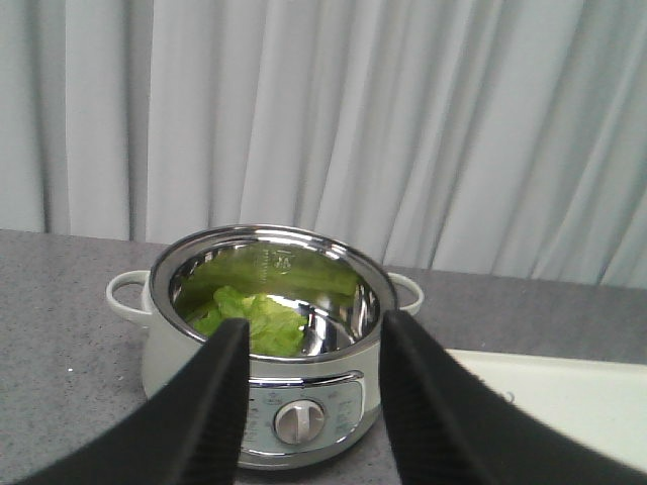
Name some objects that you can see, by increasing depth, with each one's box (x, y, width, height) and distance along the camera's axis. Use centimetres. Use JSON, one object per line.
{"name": "silver cooking pot", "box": [106, 225, 318, 244], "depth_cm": 38.5}
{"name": "green lettuce leaf", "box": [193, 286, 114, 71], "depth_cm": 52.1}
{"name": "white curtain", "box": [0, 0, 647, 288], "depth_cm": 76.3}

